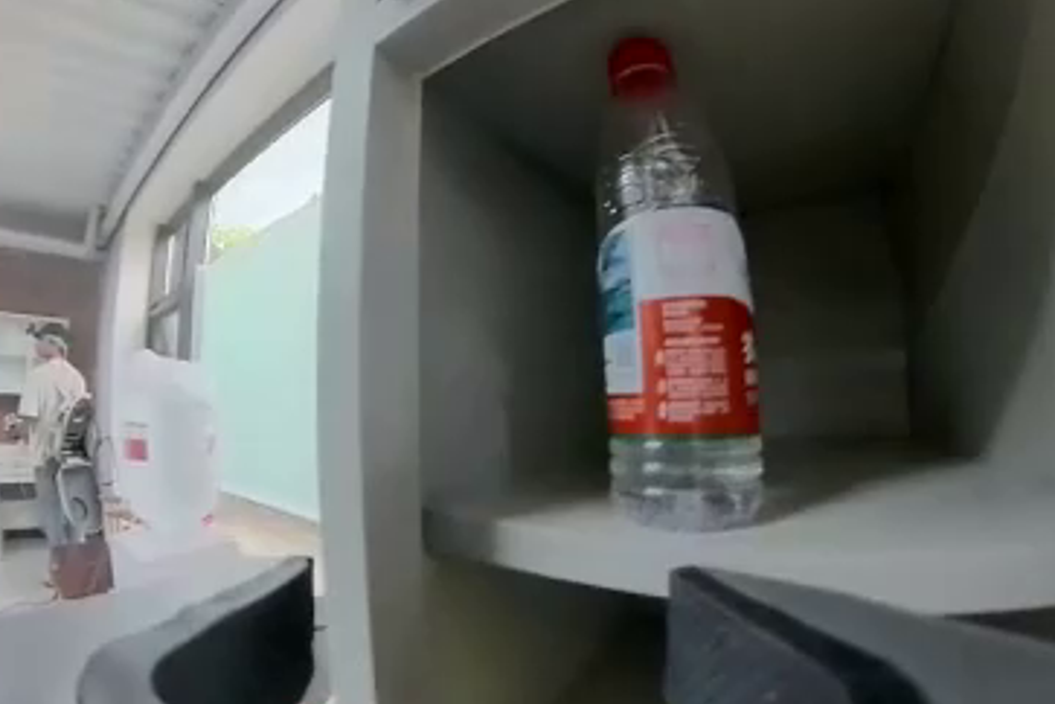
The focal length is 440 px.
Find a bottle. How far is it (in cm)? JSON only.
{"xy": [678, 315], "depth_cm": 15.5}
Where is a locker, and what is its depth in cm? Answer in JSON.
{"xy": [376, 493], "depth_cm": 15.6}
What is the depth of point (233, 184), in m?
2.264
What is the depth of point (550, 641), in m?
0.263
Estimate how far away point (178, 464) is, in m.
0.991
